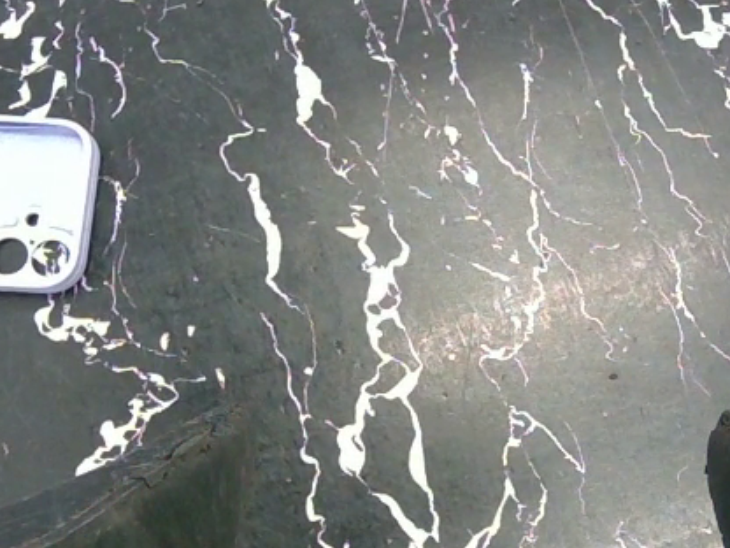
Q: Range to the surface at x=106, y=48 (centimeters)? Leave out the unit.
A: 37.4
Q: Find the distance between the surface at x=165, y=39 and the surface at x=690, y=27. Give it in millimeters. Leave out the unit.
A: 244
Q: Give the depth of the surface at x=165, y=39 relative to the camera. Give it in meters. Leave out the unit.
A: 0.372
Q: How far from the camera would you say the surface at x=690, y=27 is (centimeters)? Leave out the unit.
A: 34.8
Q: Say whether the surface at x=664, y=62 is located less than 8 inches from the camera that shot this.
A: No.
